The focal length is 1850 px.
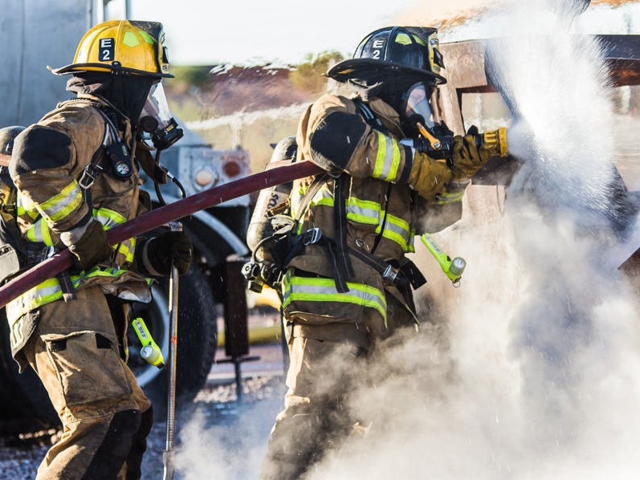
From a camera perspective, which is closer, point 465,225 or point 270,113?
point 465,225

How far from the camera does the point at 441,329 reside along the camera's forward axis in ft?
28.7

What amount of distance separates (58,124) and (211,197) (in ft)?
2.97

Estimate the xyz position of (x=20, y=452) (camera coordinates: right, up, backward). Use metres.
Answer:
(-1.83, -1.30, -11.35)

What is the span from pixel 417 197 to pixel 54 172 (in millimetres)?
1976

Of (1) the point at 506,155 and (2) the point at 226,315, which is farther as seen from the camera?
(2) the point at 226,315

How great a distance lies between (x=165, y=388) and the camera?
11637mm

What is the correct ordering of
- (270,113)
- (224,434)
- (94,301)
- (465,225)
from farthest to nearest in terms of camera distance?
(270,113) → (224,434) → (465,225) → (94,301)

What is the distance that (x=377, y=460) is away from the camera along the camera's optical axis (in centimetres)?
811

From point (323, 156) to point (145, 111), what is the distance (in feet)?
3.69

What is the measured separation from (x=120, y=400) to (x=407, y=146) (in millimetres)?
1454

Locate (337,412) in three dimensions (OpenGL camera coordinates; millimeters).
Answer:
(71, -696, -7469)

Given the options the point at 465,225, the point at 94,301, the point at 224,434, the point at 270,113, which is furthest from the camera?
the point at 270,113

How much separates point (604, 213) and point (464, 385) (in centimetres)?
145

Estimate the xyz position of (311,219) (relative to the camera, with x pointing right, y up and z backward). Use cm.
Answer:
(-3, 8, -736)

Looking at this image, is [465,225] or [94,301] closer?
[94,301]

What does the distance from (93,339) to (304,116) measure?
1285mm

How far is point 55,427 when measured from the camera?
39.5 ft

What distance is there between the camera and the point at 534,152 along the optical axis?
24.5 ft

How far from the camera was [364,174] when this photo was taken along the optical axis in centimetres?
691

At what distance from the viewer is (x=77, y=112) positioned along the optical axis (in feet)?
21.9

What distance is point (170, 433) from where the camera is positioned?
26.0 feet

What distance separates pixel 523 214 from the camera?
26.3 feet
